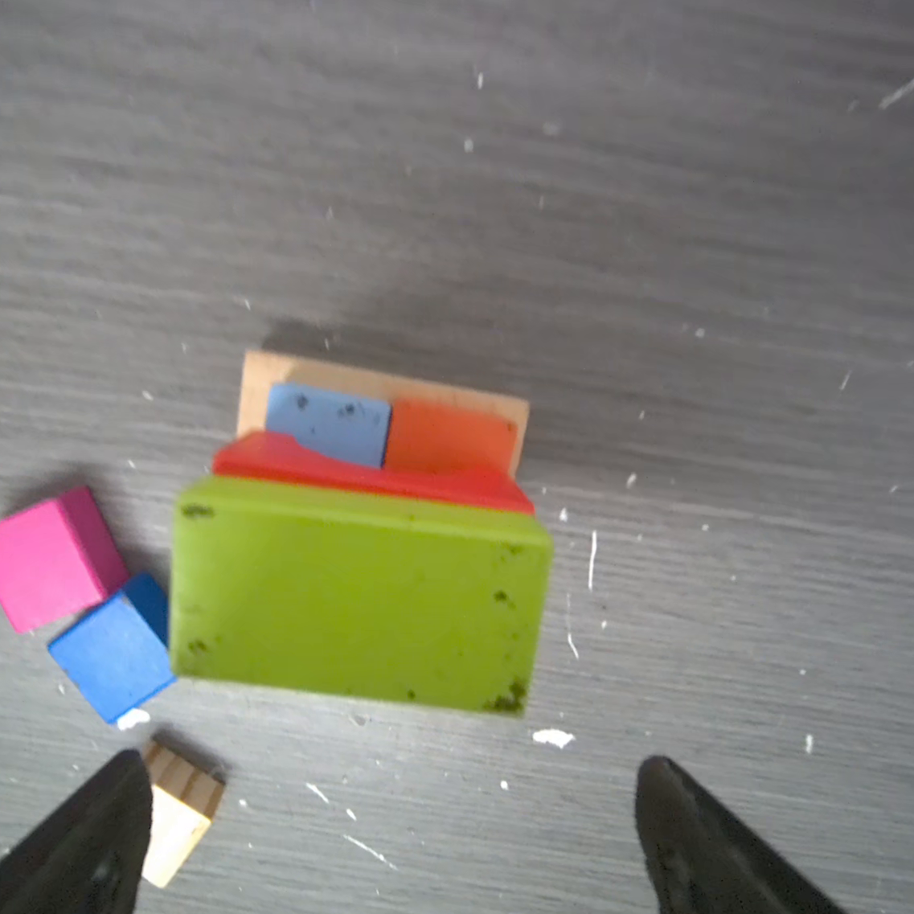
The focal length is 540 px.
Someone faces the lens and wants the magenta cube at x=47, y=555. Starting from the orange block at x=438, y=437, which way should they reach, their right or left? Right
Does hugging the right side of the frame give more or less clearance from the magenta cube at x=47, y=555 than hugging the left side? More
